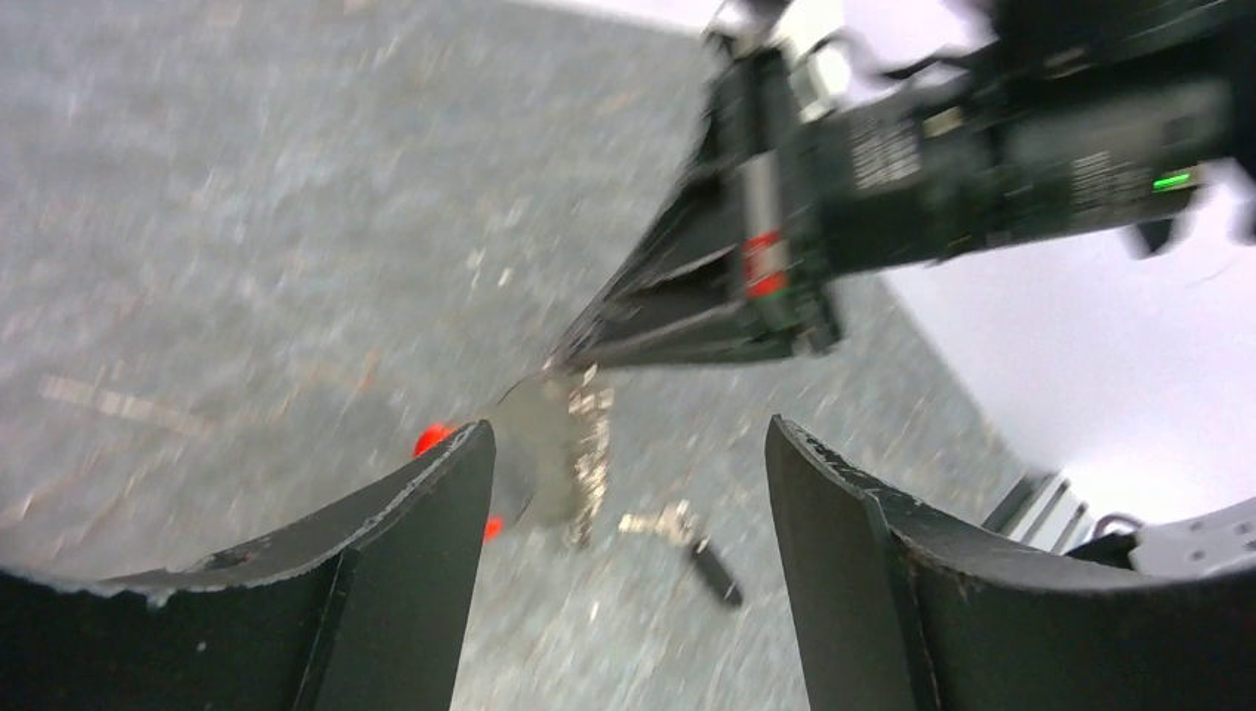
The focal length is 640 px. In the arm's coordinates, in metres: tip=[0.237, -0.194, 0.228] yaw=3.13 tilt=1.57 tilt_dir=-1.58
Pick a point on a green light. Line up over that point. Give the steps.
Green light: at (1170, 181)
Where the gripper would land: (404, 659)
Offset right in the picture ≈ 0.116 m
Offset up in the picture ≈ 0.066 m
Picture right, in the arm's axes = (cos(yaw), sin(yaw)) = (cos(3.13), sin(3.13)) = (-1.000, 0.012)
Picture up, in the arm's axes = (-sin(yaw), cos(yaw)) = (-0.012, -1.000)
Move = offset right * picture right + offset up * picture up = 0.116 * (-1.000, 0.012) + 0.066 * (-0.012, -1.000) = (-0.117, -0.065) m
Target = tip + move = (0.237, -0.194) + (-0.117, -0.065) = (0.120, -0.259) m
Length of the move = sqrt((-0.117)^2 + (-0.065)^2) = 0.134 m
Lined up before the move (within 0.02 m)? 0.134 >= 0.02, so no
